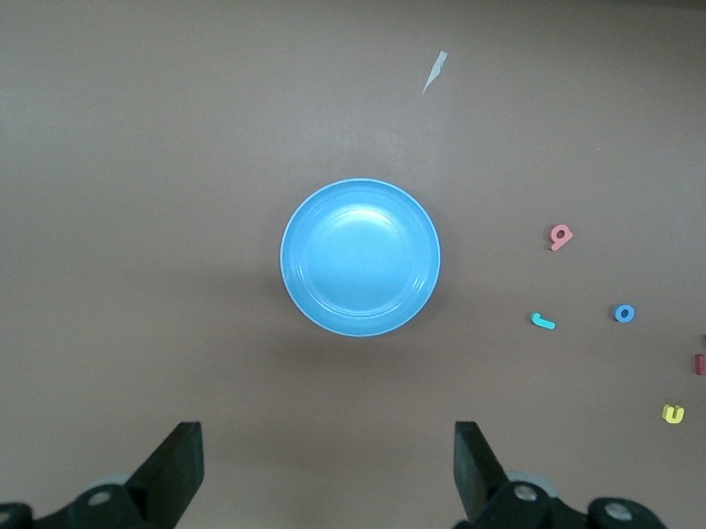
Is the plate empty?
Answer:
Yes, it's empty.
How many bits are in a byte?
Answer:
Eight bits.
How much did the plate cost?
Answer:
I can't tell from the photo.
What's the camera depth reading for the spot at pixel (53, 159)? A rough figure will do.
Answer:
Roughly 53 cm
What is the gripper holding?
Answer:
Nothing.
